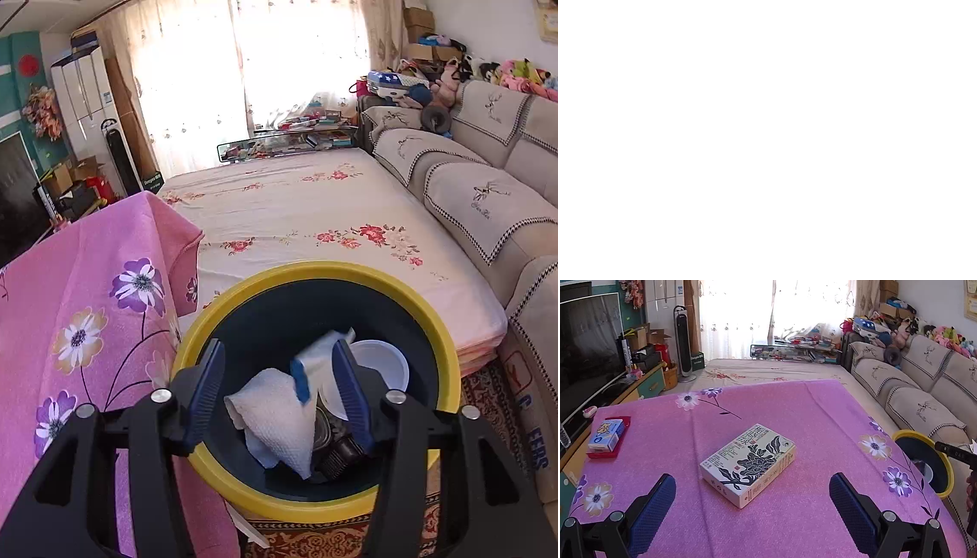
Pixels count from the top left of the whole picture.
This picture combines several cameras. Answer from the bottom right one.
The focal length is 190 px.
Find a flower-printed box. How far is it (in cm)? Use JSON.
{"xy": [749, 465], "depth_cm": 22.4}
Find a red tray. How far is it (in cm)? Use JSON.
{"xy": [625, 421], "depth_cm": 32.9}
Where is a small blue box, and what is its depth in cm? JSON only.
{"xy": [607, 434], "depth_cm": 27.0}
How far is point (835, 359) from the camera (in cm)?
228.6
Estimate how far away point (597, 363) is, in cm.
116.4
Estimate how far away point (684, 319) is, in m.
1.876
